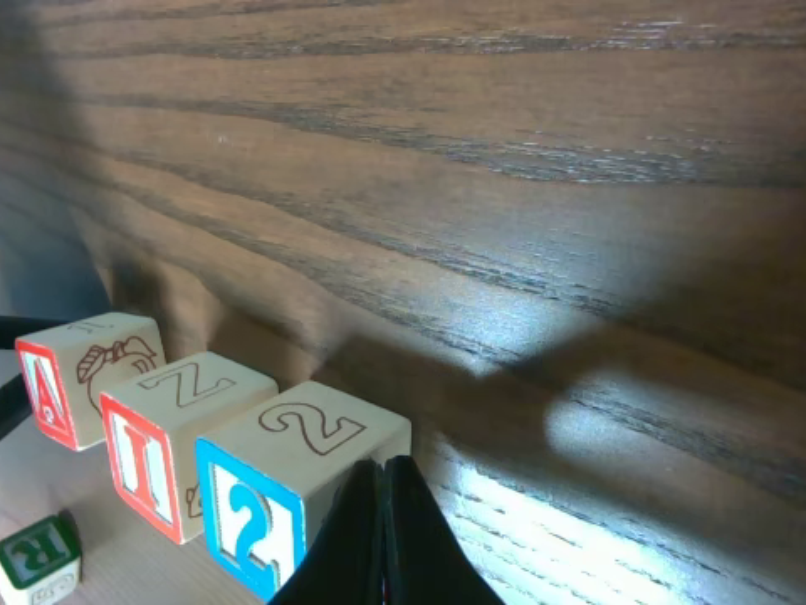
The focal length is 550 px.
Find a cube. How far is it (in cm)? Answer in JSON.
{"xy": [277, 456], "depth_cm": 9.4}
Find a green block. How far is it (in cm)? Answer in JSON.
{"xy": [36, 552], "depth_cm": 26.4}
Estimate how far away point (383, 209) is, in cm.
9.9
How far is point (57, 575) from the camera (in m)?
0.264
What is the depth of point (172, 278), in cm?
15.1
